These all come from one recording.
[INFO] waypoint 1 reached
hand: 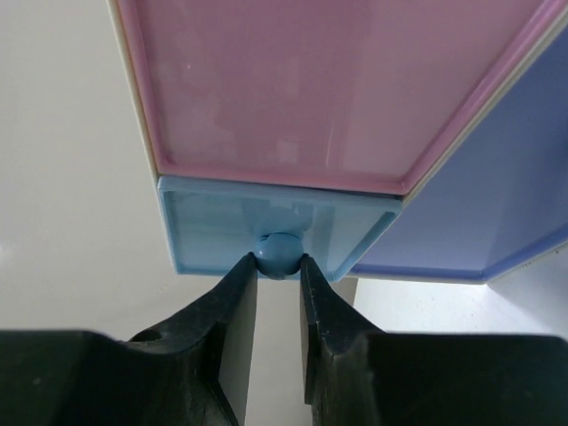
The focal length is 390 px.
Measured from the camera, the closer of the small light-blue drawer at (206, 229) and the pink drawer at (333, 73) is the pink drawer.
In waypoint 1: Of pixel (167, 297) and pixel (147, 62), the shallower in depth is pixel (147, 62).
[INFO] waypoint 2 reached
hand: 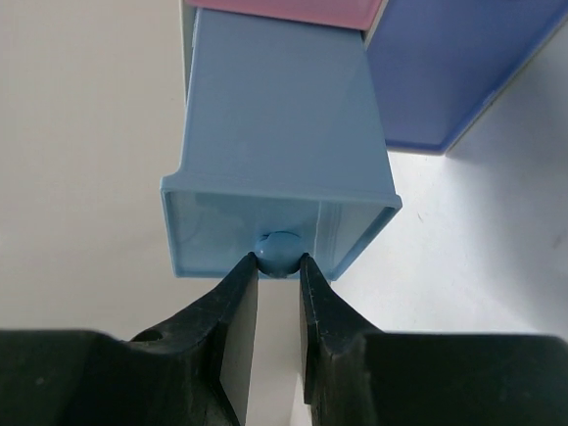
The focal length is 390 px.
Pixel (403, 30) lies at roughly 6.2 inches from the camera.
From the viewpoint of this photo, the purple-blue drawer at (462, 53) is 6.6 inches away.
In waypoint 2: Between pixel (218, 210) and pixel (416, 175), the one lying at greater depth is pixel (416, 175).
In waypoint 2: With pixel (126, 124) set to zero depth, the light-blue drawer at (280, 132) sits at -13.3 inches.
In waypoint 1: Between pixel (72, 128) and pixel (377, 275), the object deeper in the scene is pixel (72, 128).
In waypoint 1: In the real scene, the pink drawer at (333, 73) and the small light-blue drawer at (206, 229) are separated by 2.9 inches, point to point.
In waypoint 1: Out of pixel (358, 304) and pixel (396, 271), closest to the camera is pixel (396, 271).
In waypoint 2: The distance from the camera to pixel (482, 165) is 8.1 inches.
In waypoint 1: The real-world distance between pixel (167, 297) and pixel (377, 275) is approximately 13.4 inches.
